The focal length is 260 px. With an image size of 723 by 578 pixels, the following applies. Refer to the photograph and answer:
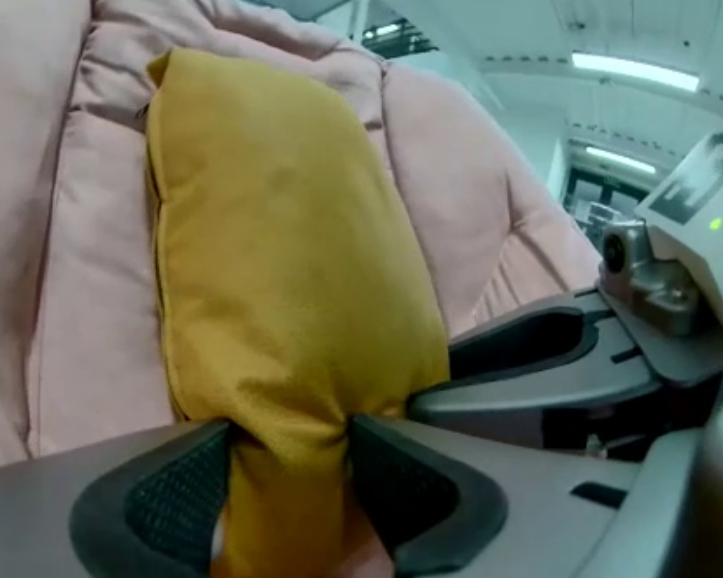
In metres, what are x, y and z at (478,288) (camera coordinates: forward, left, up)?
(0.305, -0.136, 0.001)

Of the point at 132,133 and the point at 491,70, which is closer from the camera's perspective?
the point at 132,133

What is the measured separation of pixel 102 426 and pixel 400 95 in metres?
0.49

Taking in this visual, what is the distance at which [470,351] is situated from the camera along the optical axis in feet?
0.53

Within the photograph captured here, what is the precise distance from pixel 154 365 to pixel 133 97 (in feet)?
0.67

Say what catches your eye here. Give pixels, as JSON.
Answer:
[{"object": "cushion", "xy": [282, 256]}]

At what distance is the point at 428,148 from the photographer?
324 millimetres

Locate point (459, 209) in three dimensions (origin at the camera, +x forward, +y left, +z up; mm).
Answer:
(305, -117, 92)

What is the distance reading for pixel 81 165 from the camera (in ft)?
0.34

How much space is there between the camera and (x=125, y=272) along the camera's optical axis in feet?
0.38

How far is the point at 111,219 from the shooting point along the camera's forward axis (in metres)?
0.11

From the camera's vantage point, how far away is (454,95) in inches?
13.68

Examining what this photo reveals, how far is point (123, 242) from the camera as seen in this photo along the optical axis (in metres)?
0.12

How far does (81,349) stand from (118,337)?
2.3cm

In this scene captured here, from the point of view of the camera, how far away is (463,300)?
1.001ft

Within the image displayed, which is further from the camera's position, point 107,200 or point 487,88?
point 487,88

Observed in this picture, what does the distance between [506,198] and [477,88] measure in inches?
185.59

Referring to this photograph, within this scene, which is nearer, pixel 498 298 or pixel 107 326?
pixel 107 326
